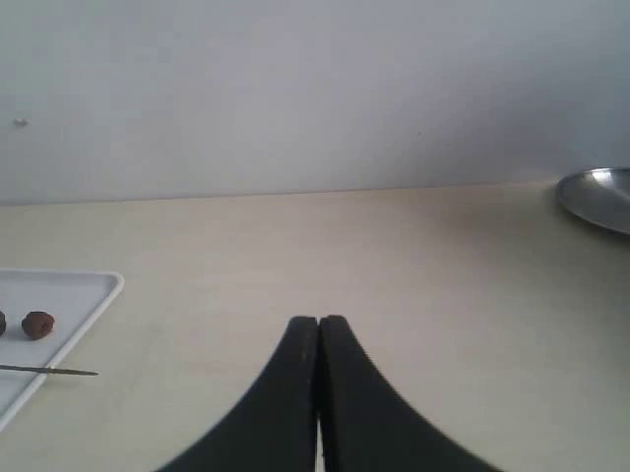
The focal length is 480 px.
Is the thin metal skewer located at 31,369 located at the right of the gripper, in this picture?
Answer:
No
if the hand moves 48cm straight ahead, does it still fall short of the thin metal skewer located at 31,369
Answer:
No
Self-check: in my camera frame, up or down to aim at the thin metal skewer located at 31,369?
Answer:
down
